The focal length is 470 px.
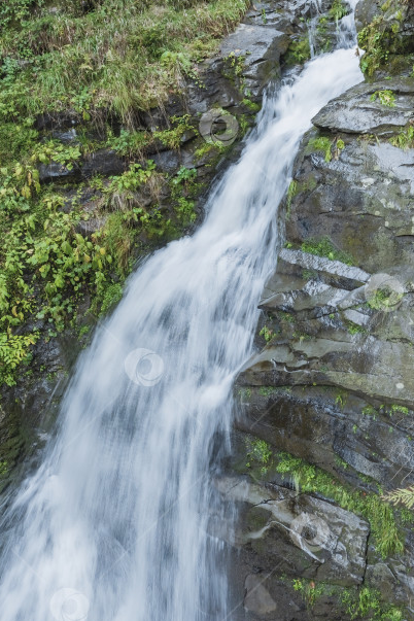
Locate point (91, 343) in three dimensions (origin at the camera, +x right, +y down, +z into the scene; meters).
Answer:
(-1.43, 0.41, 5.84)

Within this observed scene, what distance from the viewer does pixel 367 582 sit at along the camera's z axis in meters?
3.64

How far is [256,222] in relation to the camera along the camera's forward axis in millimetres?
5732

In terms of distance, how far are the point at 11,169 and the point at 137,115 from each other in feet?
6.53

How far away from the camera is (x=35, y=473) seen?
5144 millimetres

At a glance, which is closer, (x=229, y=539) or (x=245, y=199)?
(x=229, y=539)

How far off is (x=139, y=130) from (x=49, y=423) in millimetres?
4260

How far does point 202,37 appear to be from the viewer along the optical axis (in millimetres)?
7527

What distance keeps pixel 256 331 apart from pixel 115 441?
6.35 feet

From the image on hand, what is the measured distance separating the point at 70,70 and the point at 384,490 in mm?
7234

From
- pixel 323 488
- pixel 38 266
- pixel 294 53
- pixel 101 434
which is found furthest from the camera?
pixel 294 53

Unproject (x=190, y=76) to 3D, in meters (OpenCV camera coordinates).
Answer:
(-0.25, -3.46, 6.94)

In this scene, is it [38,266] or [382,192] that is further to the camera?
[38,266]

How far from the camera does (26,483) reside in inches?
200

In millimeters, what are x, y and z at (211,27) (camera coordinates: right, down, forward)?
(76, -4638, 7666)

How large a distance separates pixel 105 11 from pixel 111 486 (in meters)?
7.79

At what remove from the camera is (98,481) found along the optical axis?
4939 mm

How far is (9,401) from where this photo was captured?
18.3ft

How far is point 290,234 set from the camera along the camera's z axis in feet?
15.6

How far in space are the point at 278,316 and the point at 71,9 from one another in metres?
7.30

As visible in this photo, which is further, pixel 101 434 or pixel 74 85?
pixel 74 85

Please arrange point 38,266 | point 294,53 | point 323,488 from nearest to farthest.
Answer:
1. point 323,488
2. point 38,266
3. point 294,53

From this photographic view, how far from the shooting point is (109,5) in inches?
325
